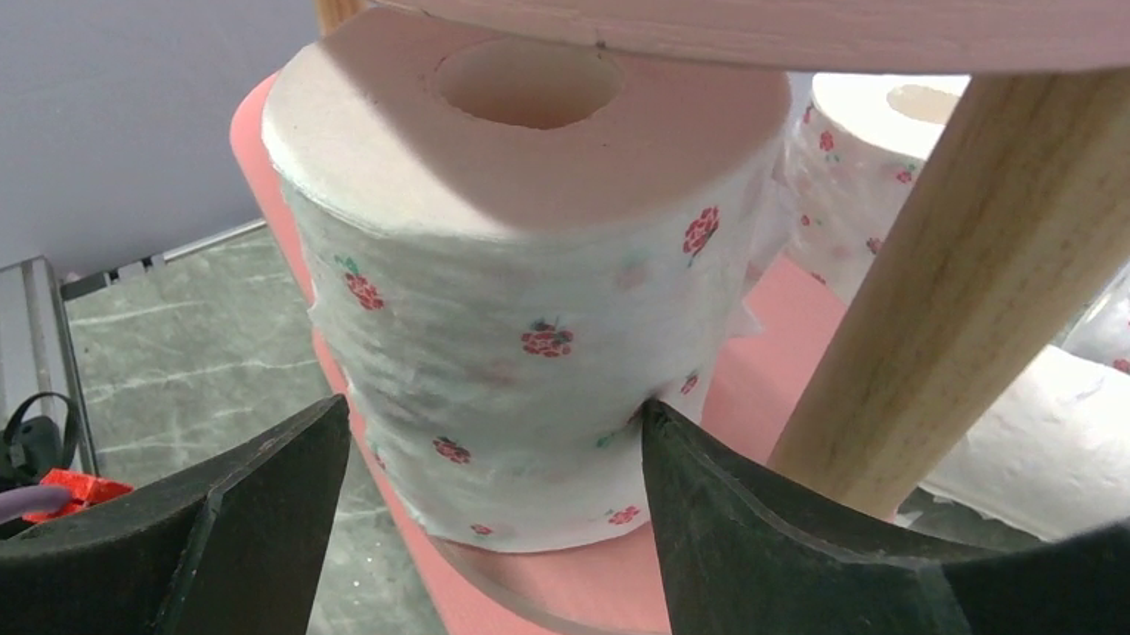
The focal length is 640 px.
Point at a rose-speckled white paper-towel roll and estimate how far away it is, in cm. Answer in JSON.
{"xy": [528, 182], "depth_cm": 10.2}
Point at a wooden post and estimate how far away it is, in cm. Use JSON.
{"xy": [1006, 248], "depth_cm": 9.0}
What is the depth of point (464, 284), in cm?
10.1
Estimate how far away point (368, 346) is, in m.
0.121
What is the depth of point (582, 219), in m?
0.096
